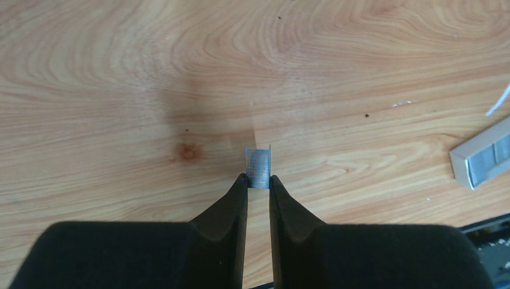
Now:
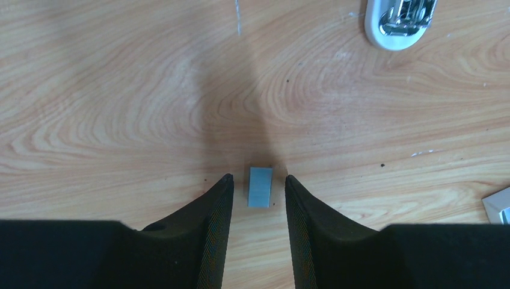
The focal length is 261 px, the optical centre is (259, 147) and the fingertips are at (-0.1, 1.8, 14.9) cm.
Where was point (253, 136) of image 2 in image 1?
[242, 80]
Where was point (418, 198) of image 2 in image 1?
[397, 151]
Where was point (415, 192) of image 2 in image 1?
[394, 145]
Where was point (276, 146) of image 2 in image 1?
[265, 92]
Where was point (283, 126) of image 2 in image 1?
[273, 69]
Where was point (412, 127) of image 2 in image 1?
[395, 76]
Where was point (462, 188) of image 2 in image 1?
[433, 141]
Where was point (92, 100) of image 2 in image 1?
[49, 23]
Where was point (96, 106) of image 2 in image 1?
[53, 33]
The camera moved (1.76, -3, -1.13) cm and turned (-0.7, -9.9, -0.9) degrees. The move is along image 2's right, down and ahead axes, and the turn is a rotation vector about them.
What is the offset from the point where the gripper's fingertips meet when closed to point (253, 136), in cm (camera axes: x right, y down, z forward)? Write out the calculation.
Same point in image 1: (242, 80)
Lens distortion: small
With the camera's turn undone = (242, 80) rotated by (0.7, 9.9, 0.9) degrees = (288, 76)
Shift in y = 76 - 136 = -60 px
Pixels from centre = 76 - 147 = -71 px
Depth = (focal length · move down - pixels from centre · move ahead) / shift = (261 · (-3) - (-71) · (-1.13)) / (-60) = (-783 - 80.23) / (-60) = -863.23 / (-60) = 14.4 cm
Right of the camera = (x - centre x) · depth / focal length = (253 - 259) · 14.4 / 261 = -0.3 cm
Down from the camera = (y - centre y) · depth / focal length = (136 - 147) · 14.4 / 261 = -0.6 cm
From the fingertips = (right, down, depth) - fingertips = (-0.3, -0.6, 14.4) - (-0.1, 1.8, 14.9) = (-0.2, -2.4, -0.5) cm
If I closed now, would that point be between the fingertips? no
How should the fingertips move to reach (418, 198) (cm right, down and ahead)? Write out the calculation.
Same point in image 1: (397, 151)
Lens distortion: small
With the camera's turn undone = (397, 151) rotated by (0.7, 9.9, 0.9) degrees = (461, 151)
Shift in y = 151 - 198 = -47 px
Pixels from centre = 151 - 147 = 4 px
Depth = (focal length · move down - pixels from centre · move ahead) / shift = (261 · (-3) - 4 · (-1.13)) / (-47) = (-783 - (-4.52)) / (-47) = -778.48 / (-47) = 16.6 cm
Right of the camera ≈ 10.3 cm
Down from the camera ≈ 3.3 cm
From the fingertips = (right, down, depth) - fingertips = (10.3, 3.3, 16.6) - (-0.1, 1.8, 14.9) = (10.4, 1.5, 1.7) cm
If I closed now, would that point be between the fingertips? no
